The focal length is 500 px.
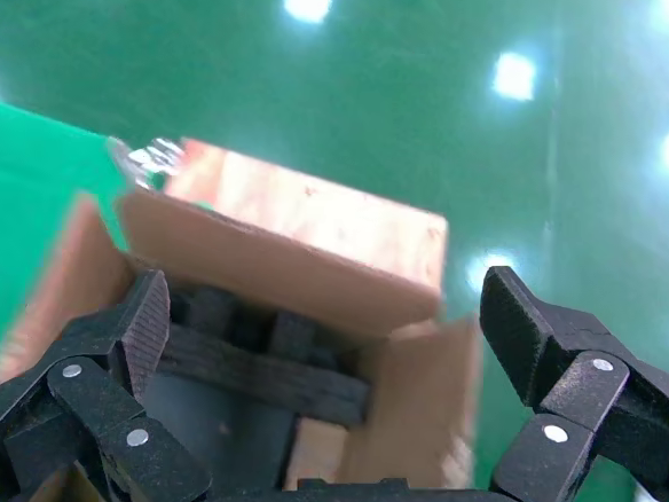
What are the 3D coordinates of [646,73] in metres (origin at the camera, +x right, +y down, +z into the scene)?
(0.466, -0.266, 0.786)

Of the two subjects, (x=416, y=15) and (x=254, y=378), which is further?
(x=416, y=15)

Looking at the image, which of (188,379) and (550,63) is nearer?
(188,379)

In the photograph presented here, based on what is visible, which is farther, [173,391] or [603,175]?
[603,175]

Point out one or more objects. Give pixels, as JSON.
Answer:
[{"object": "carton", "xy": [265, 261]}]

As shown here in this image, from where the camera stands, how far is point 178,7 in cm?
59.0

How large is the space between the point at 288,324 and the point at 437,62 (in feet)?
1.380

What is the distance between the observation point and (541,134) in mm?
696

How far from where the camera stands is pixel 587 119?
0.726m

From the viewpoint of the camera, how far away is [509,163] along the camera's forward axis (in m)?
0.668

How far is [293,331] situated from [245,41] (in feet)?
1.191

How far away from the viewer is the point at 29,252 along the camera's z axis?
47.6 cm

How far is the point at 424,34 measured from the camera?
686 mm

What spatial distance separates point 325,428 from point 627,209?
0.509m

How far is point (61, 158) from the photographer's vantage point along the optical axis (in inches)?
19.90

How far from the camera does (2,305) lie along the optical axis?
45.7cm

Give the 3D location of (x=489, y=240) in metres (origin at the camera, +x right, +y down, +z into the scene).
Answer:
(0.188, -0.013, 0.629)

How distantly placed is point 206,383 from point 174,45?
0.391m
